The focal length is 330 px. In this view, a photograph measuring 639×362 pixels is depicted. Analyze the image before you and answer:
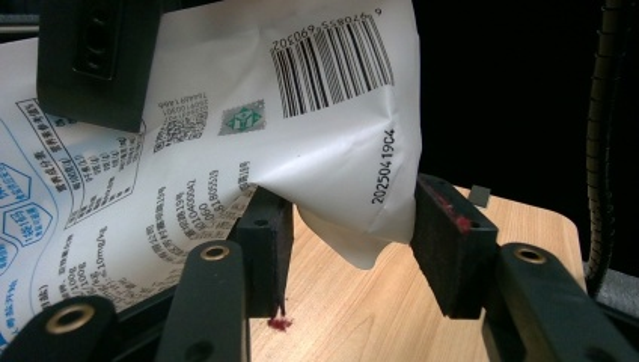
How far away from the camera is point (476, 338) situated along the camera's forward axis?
213 mm

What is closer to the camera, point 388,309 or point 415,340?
point 415,340

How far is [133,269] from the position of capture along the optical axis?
10.0 cm

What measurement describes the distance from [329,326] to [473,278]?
0.170 m

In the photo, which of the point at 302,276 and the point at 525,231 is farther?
the point at 525,231

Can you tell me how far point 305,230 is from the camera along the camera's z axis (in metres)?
0.313

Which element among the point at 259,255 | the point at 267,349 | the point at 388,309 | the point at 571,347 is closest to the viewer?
the point at 571,347

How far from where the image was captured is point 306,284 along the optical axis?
0.253m

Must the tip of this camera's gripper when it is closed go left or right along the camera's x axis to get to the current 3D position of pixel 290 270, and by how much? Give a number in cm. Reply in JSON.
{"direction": "left", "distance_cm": 3.4}

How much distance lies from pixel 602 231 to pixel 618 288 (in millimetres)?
1061

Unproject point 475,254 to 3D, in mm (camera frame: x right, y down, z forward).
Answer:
(33, 15, 69)

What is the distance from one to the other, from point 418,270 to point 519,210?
0.158 metres

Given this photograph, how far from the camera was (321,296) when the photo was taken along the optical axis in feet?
0.795

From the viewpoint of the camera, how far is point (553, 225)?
12.76 inches

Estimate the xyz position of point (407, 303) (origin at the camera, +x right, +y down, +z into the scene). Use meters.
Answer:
(0.064, 0.089, 0.237)

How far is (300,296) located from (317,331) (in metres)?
0.031

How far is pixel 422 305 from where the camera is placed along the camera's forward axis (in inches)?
9.31

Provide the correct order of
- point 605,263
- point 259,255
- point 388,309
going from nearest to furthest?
point 259,255 → point 388,309 → point 605,263

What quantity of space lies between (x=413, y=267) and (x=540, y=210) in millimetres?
179

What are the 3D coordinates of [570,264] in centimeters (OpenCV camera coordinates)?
(21.4, 7.1, 27.7)

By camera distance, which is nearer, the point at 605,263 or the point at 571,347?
the point at 571,347

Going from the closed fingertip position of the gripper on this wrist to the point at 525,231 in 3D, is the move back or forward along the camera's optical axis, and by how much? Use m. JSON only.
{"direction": "forward", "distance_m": 0.202}

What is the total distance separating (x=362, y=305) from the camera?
0.235 meters

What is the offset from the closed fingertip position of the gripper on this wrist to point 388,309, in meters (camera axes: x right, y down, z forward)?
(0.039, 0.084, 0.119)

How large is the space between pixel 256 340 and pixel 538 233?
276 millimetres

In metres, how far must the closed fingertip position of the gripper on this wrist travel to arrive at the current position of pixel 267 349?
0.141

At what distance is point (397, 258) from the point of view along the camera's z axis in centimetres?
27.9
